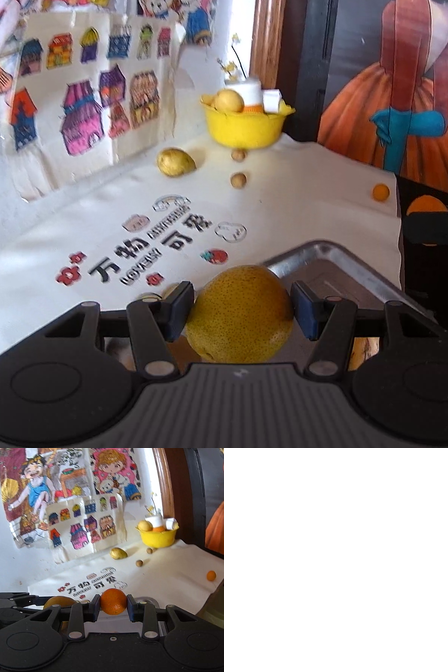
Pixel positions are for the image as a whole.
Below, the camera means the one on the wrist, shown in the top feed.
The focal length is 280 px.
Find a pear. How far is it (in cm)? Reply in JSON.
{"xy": [241, 314], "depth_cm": 12.3}
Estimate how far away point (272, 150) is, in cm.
63.6
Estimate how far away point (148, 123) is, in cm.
49.8
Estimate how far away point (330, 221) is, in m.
0.416
